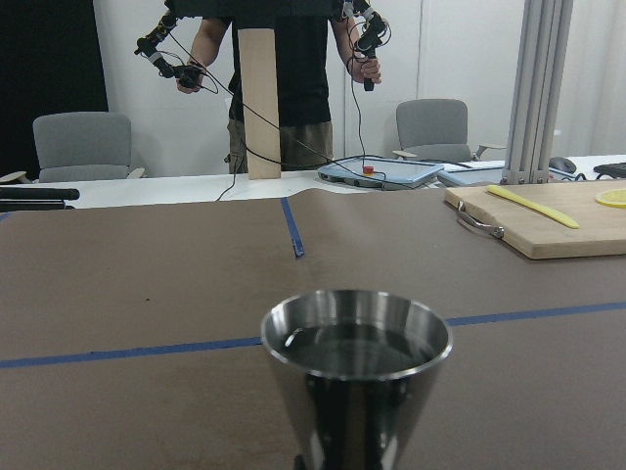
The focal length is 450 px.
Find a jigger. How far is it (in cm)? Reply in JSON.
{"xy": [357, 356], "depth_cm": 21.0}
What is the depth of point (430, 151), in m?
2.50
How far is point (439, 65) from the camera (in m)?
2.57
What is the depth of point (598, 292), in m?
0.40
